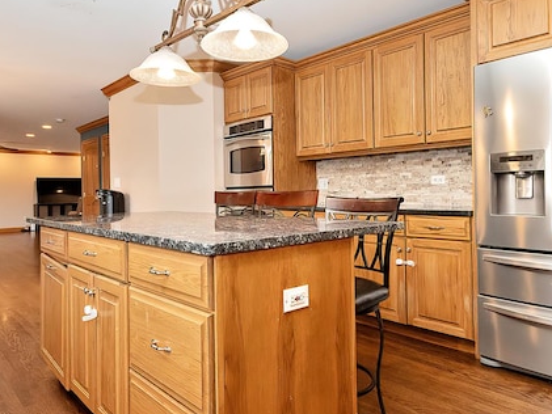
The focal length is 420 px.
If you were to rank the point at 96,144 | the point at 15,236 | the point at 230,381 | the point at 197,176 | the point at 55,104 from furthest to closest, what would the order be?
the point at 15,236, the point at 96,144, the point at 55,104, the point at 197,176, the point at 230,381

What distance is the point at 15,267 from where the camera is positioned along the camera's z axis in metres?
5.81

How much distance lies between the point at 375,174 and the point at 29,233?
10698mm

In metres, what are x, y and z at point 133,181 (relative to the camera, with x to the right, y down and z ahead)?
(-1.68, -0.30, 4.85)

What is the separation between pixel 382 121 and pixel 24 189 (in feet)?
37.6

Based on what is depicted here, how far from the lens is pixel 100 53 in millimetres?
3820

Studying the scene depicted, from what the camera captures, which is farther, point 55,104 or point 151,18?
point 55,104

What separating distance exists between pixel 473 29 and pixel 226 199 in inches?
72.0

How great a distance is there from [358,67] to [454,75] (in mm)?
809

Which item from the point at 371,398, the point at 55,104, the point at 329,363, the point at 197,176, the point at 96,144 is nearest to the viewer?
the point at 329,363

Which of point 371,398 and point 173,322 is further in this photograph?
point 371,398

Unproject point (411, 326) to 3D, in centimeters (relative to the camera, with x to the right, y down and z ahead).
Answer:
(94, 84, 291)

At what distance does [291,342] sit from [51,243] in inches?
59.4

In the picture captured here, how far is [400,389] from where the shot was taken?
2.13 metres

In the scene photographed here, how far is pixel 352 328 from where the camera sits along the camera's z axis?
1442mm

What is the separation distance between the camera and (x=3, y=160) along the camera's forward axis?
11260mm

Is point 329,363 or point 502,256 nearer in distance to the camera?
point 329,363

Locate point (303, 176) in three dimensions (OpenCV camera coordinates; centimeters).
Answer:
(27, -30, 405)

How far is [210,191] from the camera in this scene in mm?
4230

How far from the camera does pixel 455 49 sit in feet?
9.28

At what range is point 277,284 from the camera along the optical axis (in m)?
1.21

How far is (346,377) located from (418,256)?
1568 mm

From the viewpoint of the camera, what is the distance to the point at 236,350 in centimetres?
111
